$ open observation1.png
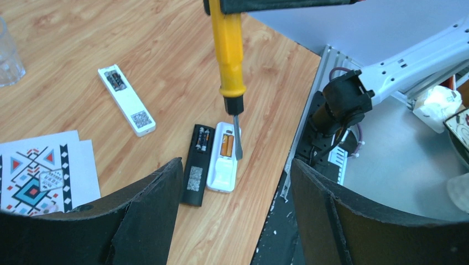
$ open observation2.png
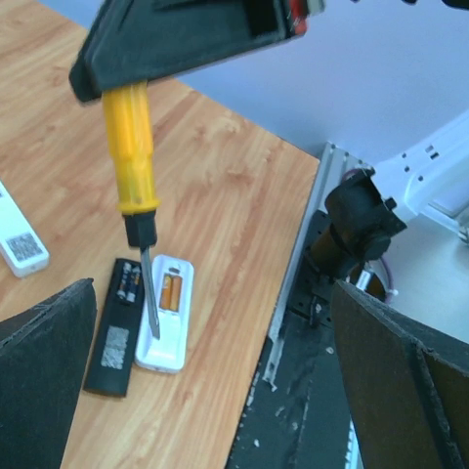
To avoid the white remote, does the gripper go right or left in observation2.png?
right
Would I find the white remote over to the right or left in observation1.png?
left
